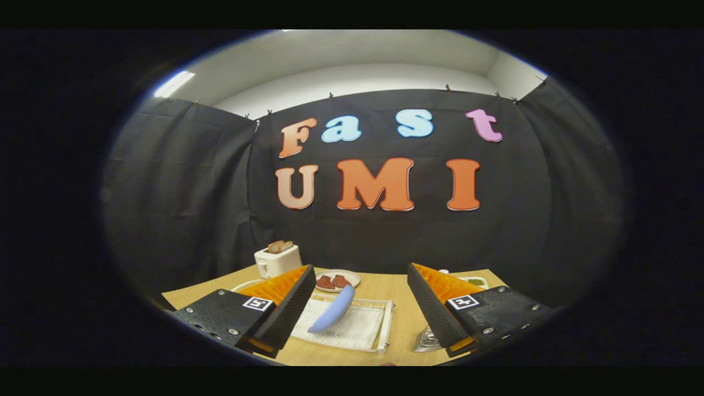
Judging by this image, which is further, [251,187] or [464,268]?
[251,187]

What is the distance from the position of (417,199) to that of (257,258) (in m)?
0.684

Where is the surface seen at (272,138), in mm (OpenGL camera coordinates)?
(-512, 463, -929)

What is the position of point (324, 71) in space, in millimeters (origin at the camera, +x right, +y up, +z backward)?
(-266, 1220, -1026)

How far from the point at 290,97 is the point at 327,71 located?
0.386 meters

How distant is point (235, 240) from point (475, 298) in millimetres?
1122

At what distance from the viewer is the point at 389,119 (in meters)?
0.737

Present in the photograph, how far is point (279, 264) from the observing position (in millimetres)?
588

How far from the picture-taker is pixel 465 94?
631mm

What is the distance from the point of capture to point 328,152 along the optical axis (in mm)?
819

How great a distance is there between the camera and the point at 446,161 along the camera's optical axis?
0.675 m

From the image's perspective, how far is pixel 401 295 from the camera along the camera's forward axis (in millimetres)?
575

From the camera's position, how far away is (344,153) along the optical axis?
0.796 m

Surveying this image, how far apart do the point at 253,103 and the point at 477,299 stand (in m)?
1.852

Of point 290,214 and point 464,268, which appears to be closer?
point 464,268

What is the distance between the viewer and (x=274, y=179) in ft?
3.009

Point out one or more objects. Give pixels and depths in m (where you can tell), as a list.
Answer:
- toaster (276,259): 0.579 m
- wooden table (399,297): 0.560 m
- pale blue plate (333,309)
- white dish rack (379,324)
